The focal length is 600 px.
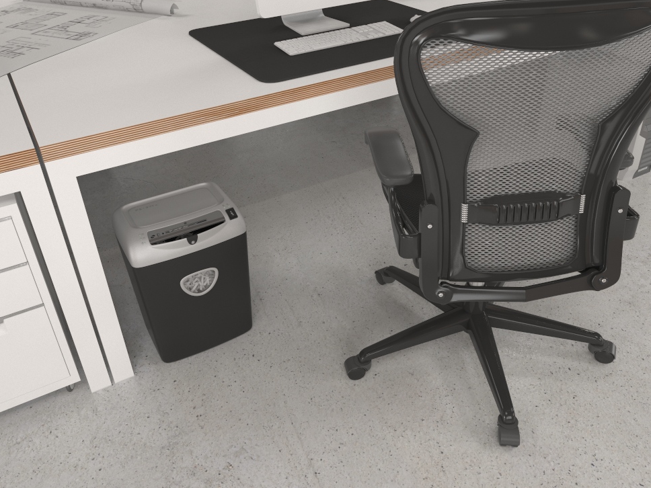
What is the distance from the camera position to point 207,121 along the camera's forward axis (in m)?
1.52

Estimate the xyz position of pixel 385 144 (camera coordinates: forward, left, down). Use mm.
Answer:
(1483, -151, -251)

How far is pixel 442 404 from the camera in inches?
65.9

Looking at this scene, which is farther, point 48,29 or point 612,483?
point 48,29

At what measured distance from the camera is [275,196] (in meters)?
2.66

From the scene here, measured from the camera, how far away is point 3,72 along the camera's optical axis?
1.81 metres

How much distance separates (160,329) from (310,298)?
540 mm

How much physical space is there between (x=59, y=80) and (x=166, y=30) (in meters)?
0.56

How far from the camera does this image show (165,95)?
1.59 meters

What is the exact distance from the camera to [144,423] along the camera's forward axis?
65.5 inches

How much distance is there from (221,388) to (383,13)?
1478mm

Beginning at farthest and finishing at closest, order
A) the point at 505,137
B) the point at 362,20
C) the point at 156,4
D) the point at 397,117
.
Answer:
the point at 397,117 > the point at 156,4 > the point at 362,20 > the point at 505,137

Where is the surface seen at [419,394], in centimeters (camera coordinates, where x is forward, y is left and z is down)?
(170, -26, 42)

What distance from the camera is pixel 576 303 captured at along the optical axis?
199 centimetres

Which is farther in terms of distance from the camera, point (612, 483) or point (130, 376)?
point (130, 376)

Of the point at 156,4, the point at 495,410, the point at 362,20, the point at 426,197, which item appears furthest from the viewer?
the point at 156,4

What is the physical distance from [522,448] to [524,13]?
1069mm

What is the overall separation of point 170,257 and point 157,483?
57cm

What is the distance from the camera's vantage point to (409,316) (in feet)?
6.48

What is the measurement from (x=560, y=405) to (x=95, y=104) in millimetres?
1492

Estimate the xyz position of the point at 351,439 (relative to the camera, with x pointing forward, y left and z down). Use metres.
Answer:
(1.59, -0.07, 0.51)

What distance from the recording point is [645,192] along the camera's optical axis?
8.40ft

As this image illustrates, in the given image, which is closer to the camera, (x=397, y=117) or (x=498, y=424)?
(x=498, y=424)
